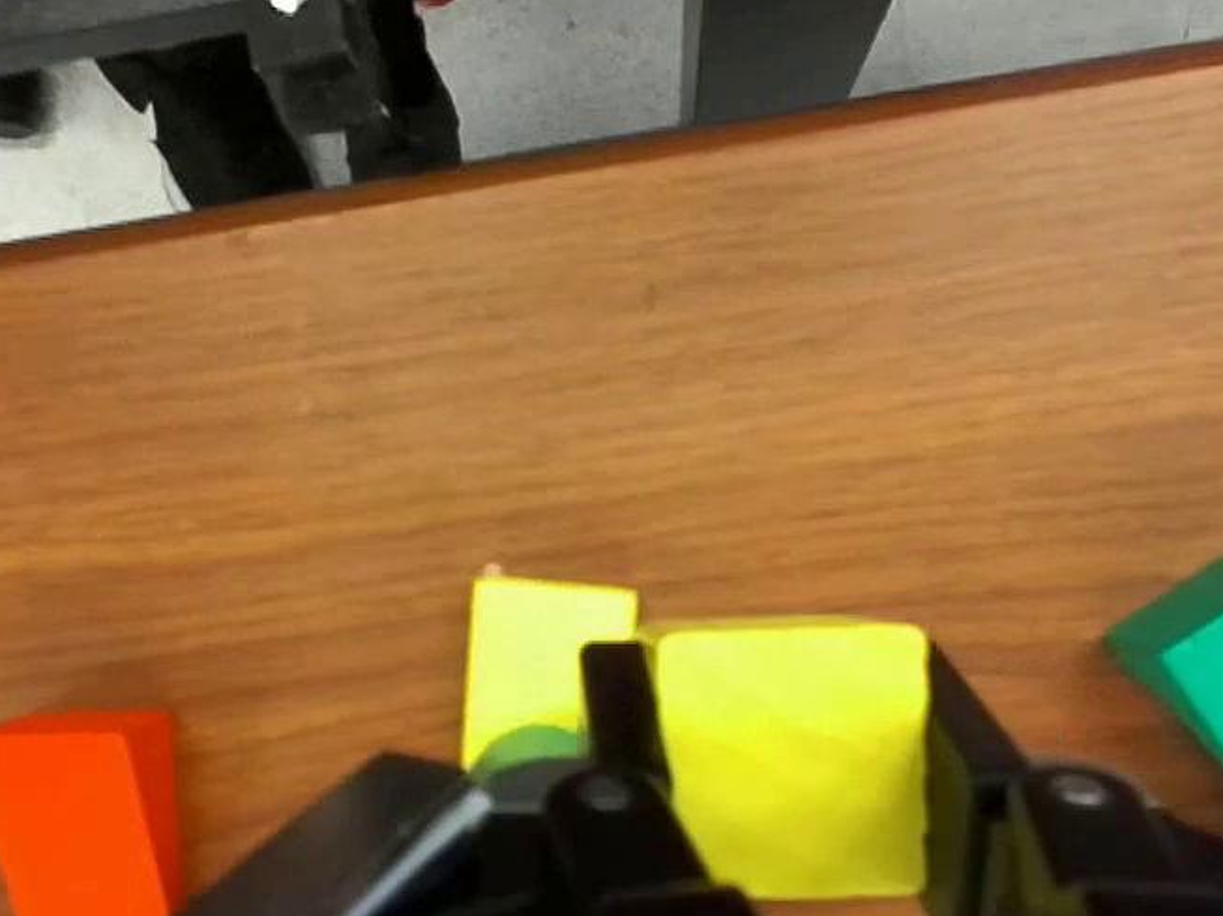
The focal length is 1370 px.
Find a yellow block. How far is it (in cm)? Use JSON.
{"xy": [793, 697], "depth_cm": 15.8}
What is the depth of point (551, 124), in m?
0.962
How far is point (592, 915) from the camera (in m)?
0.103
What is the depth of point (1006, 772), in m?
0.140
